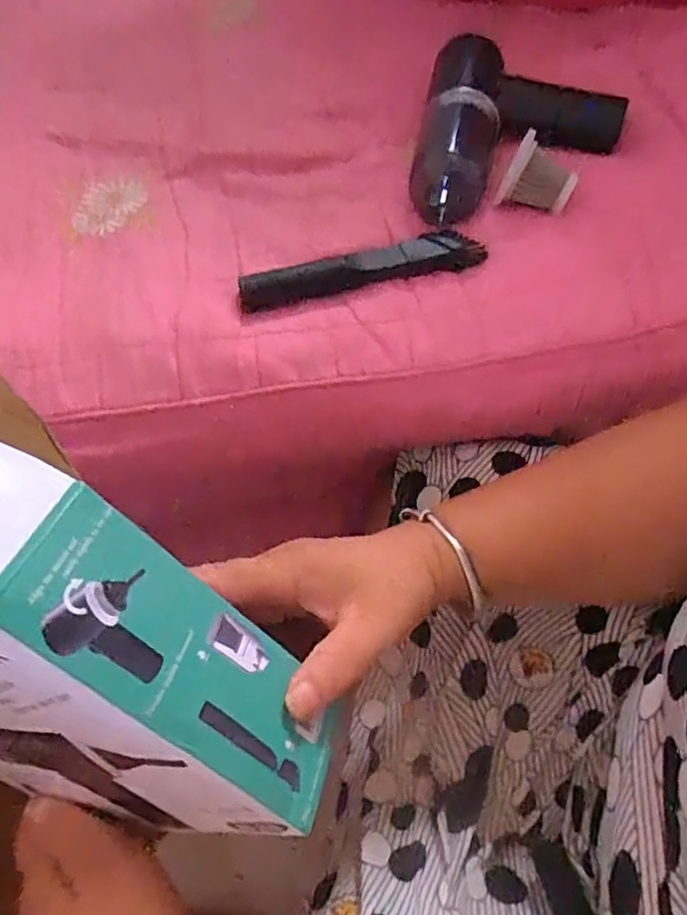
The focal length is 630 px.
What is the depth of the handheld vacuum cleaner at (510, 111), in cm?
44.3
